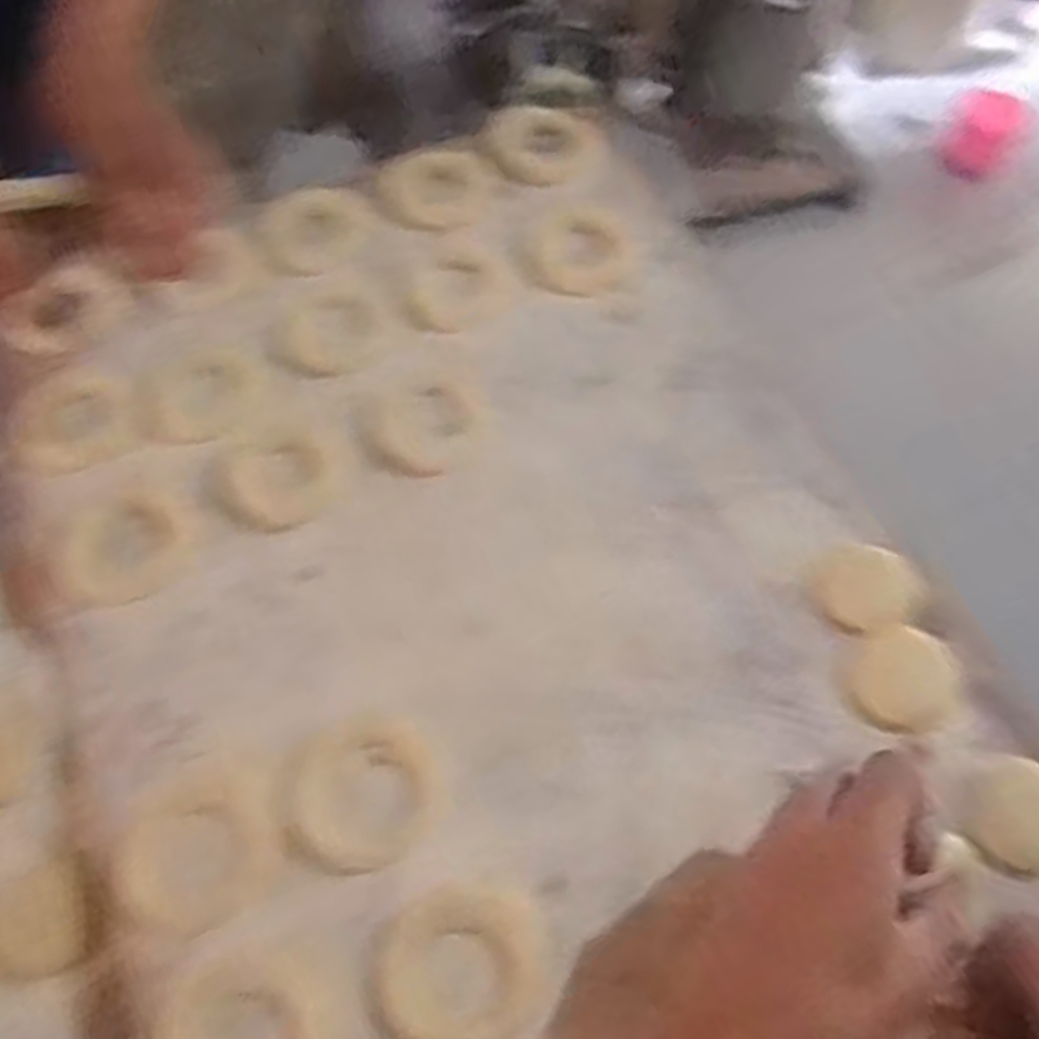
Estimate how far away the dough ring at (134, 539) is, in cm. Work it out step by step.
Edges: (56, 545), (191, 545)
Real size ≈ 6.9 cm
Apparent size = 191 - 56 = 135 px
Focal length ≈ 1050 px
Depth = focal length × real size / apparent size = 1050 × 6.9 / 135 = 53.7 cm
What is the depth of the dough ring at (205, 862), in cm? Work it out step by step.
Edges: (195, 770), (195, 934)
Real size ≈ 7.2 cm
Apparent size = 934 - 770 = 164 px
Depth = focal length × real size / apparent size = 1050 × 7.2 / 164 = 46.1 cm
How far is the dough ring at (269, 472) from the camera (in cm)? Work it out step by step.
Edges: (214, 471), (341, 471)
Real size ≈ 6.8 cm
Apparent size = 341 - 214 = 127 px
Depth = focal length × real size / apparent size = 1050 × 6.8 / 127 = 56.2 cm
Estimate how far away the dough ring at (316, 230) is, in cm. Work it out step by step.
Edges: (258, 225), (372, 225)
Real size ≈ 7.1 cm
Apparent size = 372 - 258 = 114 px
Depth = focal length × real size / apparent size = 1050 × 7.1 / 114 = 65.4 cm
